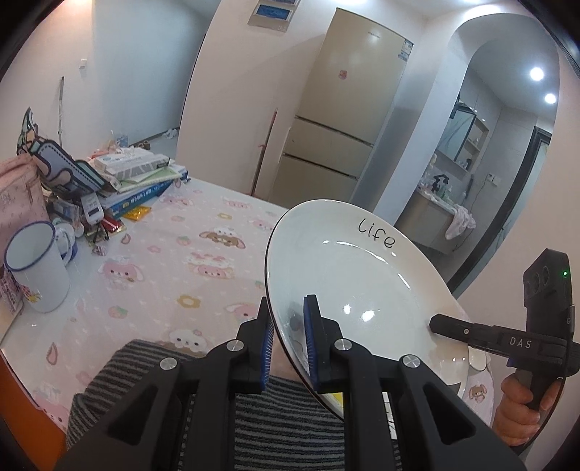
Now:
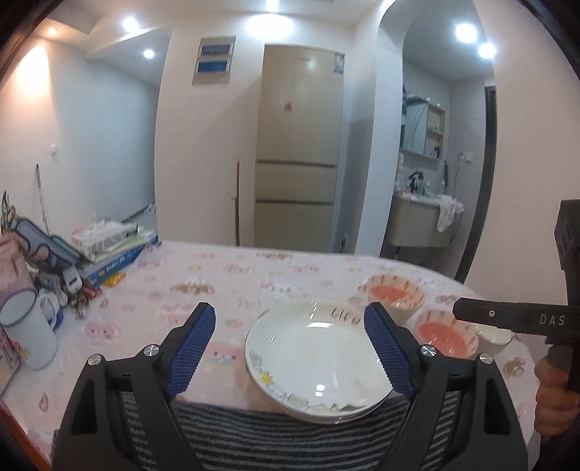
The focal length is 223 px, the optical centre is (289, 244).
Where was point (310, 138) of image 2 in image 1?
[355, 111]
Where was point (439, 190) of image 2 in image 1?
[458, 199]
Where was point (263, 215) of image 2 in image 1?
[287, 169]
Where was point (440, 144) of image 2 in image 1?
[473, 158]
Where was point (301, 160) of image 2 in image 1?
[341, 128]
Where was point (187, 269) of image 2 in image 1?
[218, 215]
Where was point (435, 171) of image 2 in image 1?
[460, 180]
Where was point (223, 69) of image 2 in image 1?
[284, 17]
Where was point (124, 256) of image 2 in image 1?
[150, 188]
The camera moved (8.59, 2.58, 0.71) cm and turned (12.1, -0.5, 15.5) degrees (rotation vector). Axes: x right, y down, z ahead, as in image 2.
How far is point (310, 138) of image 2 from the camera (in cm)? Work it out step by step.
Match in image 1: (355, 111)
Lens distortion: too large to triangulate
Depth by eye ≈ 126.8 cm
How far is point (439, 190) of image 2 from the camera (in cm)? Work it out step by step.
Match in image 1: (458, 199)
Lens distortion: too large to triangulate
Depth by eye ≈ 196.6 cm
